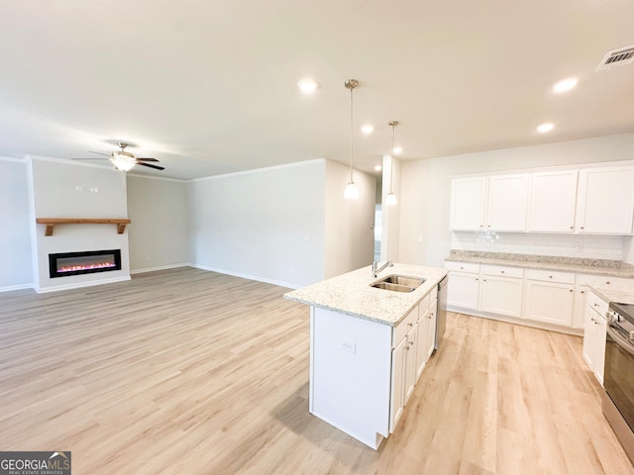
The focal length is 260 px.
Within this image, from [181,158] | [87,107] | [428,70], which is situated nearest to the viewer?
[428,70]

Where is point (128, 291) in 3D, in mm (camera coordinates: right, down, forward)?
(-3970, 1136, 5414)

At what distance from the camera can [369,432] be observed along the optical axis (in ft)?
5.84

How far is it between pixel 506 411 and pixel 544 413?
0.95 feet

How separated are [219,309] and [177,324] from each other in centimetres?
73

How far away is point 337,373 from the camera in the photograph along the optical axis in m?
1.91

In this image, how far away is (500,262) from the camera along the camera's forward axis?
3.84 meters

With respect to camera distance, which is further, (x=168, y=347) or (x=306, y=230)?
(x=306, y=230)

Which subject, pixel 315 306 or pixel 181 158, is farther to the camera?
pixel 181 158

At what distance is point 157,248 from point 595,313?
898cm

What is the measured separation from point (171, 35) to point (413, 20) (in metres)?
1.51

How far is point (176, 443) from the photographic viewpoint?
1.78m

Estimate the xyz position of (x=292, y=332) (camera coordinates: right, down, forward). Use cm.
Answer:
(-33, 130, 353)

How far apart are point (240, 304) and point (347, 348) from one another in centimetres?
326

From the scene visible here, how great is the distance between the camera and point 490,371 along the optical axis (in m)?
2.63

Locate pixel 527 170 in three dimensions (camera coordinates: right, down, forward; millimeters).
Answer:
(3082, -979, 3768)

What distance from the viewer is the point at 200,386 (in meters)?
2.40

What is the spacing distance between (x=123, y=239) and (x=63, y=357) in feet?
13.6

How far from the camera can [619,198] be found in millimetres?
3258

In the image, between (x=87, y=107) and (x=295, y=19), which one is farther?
(x=87, y=107)

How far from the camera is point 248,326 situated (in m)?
3.71

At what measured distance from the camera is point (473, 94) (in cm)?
238

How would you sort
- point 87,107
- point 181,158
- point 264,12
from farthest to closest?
point 181,158 → point 87,107 → point 264,12
